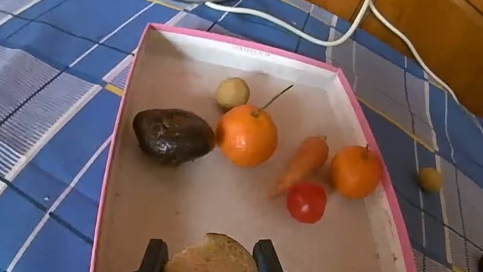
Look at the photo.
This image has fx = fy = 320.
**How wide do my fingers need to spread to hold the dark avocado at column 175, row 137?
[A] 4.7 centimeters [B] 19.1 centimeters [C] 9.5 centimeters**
A

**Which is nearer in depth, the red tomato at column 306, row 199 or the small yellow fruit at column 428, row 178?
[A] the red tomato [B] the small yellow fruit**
A

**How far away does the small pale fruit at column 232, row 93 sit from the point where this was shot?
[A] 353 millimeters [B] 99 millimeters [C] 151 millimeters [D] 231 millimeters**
D

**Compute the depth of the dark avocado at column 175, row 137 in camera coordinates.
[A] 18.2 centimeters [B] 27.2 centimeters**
A

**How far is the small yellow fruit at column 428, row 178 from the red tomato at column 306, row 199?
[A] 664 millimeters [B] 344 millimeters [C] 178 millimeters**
C

